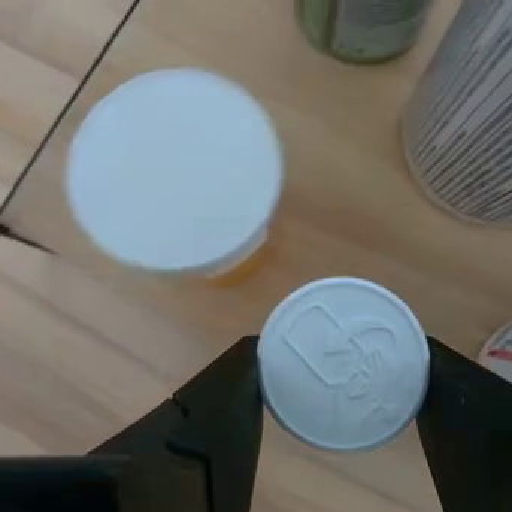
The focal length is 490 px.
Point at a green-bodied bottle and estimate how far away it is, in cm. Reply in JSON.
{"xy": [363, 23], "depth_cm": 15.3}
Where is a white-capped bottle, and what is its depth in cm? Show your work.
Position in the image: (344, 363)
Edge pixels: (343, 276), (343, 450)
Size in the image = 450 - 276 = 174 px
Actual size ≈ 3.4 cm
Distance from the camera = focal length · actual size / size in the image = 490 · 3.4 / 174 = 9.6 cm
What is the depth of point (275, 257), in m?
0.17
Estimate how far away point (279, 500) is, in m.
0.20
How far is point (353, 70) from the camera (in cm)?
17.9
